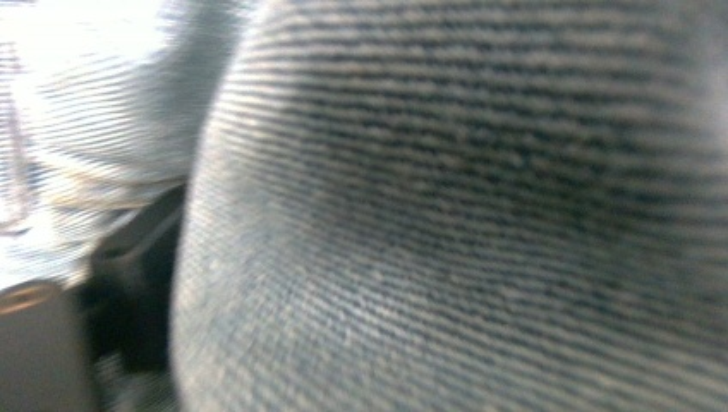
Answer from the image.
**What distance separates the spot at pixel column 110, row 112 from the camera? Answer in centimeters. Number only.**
10

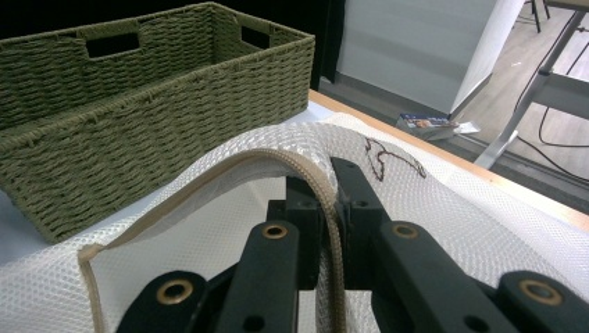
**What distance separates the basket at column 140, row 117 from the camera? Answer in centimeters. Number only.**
30

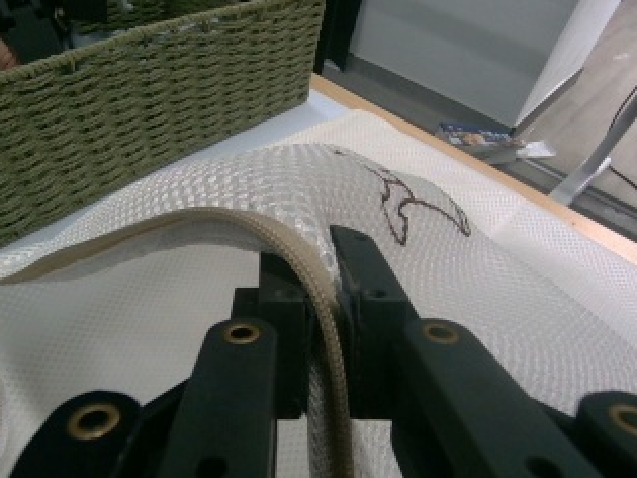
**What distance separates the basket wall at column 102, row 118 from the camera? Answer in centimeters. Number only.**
30

